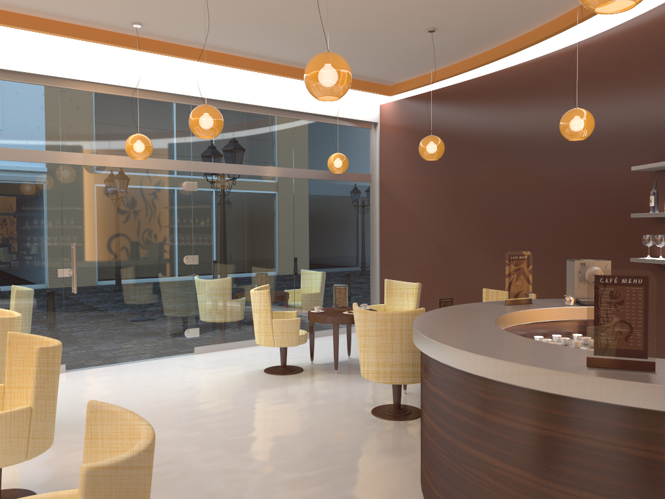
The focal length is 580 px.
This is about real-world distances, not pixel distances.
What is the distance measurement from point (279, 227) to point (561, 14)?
4639 millimetres

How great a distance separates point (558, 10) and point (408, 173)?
3.54m

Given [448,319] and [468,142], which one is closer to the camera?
[448,319]

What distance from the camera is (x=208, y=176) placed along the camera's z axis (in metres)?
7.97

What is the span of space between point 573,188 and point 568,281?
2292 mm

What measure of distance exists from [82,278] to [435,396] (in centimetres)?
530

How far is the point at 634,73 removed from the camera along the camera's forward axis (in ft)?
18.9

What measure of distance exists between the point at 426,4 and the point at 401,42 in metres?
1.20

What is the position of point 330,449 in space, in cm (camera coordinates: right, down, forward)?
(-1, 154, 444)

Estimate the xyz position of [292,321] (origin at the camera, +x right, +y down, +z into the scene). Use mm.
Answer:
(-459, 825, 6617)

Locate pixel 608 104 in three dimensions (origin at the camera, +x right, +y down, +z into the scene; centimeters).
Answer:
(293, -154, 611)

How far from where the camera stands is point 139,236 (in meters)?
7.43

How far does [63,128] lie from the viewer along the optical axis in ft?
22.5

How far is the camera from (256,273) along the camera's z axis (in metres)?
8.46

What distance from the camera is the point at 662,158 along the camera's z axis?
543cm

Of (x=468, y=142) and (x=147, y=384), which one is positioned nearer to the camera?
(x=147, y=384)

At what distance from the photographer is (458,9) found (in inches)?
238

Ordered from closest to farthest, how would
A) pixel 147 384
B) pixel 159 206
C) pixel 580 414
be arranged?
pixel 580 414 → pixel 147 384 → pixel 159 206

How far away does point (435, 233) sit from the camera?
343 inches

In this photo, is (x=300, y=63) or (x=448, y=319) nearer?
(x=448, y=319)

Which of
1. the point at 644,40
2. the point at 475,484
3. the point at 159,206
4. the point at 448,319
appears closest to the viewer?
the point at 475,484

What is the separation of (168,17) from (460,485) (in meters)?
5.54

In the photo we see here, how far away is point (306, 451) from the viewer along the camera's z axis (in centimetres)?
441
